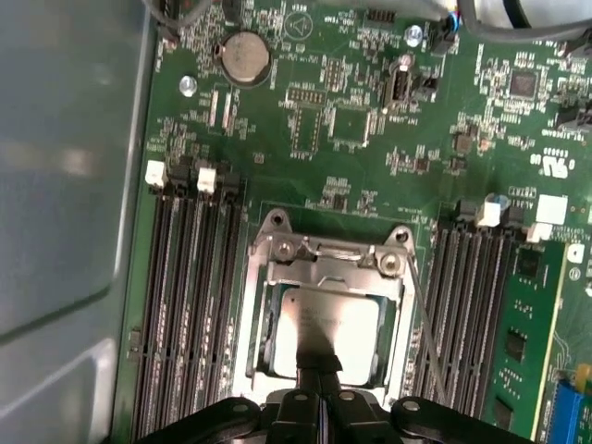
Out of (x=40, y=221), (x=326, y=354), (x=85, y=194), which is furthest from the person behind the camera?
(x=326, y=354)

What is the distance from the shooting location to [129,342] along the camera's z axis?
16.4cm

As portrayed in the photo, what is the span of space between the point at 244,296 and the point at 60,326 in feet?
0.229

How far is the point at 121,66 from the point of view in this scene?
0.139 meters

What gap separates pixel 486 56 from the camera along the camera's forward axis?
0.525ft

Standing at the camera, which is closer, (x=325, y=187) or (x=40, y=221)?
(x=40, y=221)

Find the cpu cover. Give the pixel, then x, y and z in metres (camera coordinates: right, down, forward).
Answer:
(324,264), at (0.012, 0.016, 0.157)

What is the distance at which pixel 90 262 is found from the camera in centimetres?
13.5

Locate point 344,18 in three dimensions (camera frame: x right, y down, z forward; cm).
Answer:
(2.1, -9.1, 15.9)

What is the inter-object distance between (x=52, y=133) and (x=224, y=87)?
7.5cm

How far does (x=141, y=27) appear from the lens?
150 millimetres

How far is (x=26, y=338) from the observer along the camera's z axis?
105 millimetres

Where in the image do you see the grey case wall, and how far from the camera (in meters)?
(65, 232), 0.118 meters

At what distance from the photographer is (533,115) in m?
0.162

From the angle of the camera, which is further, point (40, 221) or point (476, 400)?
point (476, 400)

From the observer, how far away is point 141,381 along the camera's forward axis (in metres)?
0.164

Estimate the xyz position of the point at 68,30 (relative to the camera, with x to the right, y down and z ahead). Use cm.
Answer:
(-6.7, -5.8, 10.6)

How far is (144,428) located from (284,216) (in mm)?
116

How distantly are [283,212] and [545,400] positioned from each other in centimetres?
15.0

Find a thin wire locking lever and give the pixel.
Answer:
(425, 334)
